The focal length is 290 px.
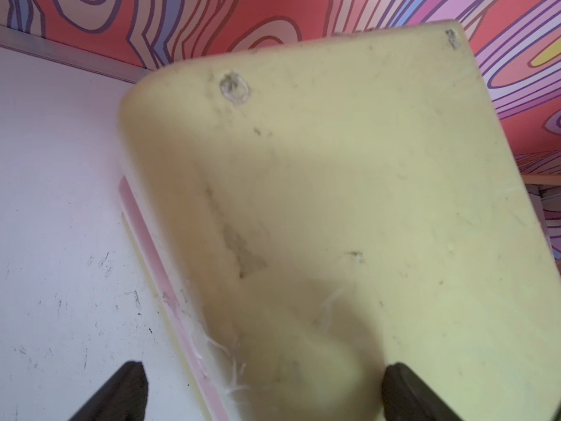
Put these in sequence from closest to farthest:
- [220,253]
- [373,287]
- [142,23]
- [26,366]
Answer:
[220,253], [373,287], [26,366], [142,23]

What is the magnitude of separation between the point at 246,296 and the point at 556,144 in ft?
2.334

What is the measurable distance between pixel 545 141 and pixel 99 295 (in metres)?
0.718

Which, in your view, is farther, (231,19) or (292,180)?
(231,19)

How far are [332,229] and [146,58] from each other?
327mm

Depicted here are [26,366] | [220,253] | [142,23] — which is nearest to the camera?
[220,253]

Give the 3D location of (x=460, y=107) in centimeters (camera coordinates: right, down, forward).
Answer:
(9.2, -4.9, 15.4)

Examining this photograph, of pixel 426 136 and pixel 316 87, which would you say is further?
pixel 426 136

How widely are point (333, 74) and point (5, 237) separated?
28.2 cm

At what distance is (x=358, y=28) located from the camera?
31.1 centimetres

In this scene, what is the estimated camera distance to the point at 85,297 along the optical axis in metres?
0.246

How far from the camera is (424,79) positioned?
0.471ft

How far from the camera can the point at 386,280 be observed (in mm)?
101

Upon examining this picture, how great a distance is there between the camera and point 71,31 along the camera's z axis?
0.289 meters

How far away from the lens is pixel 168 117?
0.081 meters

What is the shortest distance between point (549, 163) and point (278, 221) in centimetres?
75.5

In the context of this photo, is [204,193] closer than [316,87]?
Yes

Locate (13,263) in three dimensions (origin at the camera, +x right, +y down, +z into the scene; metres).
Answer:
(-0.219, 0.041, 0.229)

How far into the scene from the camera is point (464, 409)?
0.348 feet

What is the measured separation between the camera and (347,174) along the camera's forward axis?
10.5 centimetres

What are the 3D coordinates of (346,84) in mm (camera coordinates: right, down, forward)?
(26, -46, 117)

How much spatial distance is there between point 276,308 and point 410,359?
0.053 meters

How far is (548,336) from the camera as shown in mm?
153
